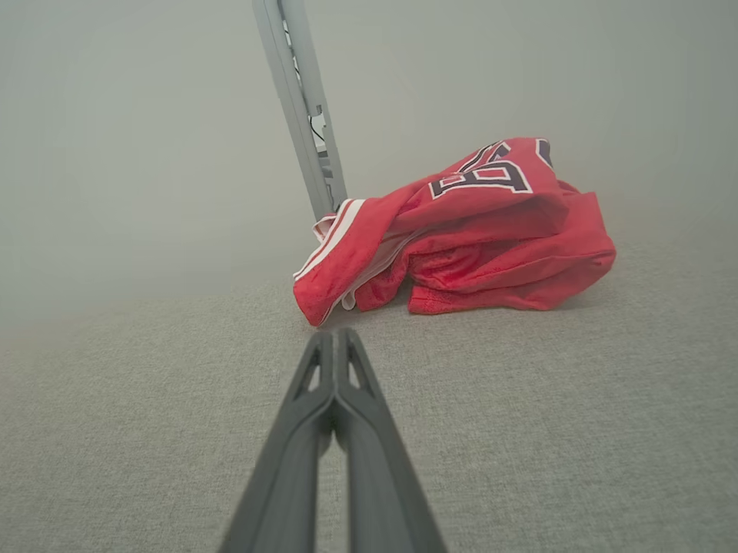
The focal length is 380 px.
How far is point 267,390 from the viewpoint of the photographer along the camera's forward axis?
252 mm

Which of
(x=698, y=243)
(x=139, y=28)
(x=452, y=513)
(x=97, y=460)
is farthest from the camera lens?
(x=139, y=28)

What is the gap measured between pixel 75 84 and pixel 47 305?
1.641ft

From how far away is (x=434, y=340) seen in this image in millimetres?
266

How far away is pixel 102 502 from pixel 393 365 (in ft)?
0.624

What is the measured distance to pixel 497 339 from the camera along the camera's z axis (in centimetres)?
25.6

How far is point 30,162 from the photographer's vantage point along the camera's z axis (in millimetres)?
625

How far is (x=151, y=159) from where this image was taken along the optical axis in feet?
2.094

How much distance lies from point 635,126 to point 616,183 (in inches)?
3.80

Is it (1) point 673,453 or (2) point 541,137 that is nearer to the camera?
(1) point 673,453

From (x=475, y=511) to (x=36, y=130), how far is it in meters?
0.844

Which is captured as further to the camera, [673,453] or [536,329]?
[536,329]

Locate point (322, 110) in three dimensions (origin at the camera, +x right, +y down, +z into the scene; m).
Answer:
(-0.077, -0.272, 0.622)

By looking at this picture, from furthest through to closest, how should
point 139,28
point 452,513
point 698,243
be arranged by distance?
point 139,28 > point 698,243 > point 452,513

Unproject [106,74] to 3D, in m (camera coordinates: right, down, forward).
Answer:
(-0.425, -0.331, 0.569)

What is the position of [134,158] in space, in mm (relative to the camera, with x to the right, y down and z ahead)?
(-418, -211, 637)

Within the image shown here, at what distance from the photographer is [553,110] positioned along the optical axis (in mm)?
636

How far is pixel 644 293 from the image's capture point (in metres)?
0.271

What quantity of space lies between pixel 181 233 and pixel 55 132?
0.272 m

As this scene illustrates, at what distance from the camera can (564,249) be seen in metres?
0.254

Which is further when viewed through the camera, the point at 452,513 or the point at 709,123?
the point at 709,123

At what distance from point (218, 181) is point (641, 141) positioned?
72.3 cm

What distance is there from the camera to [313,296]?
272 millimetres
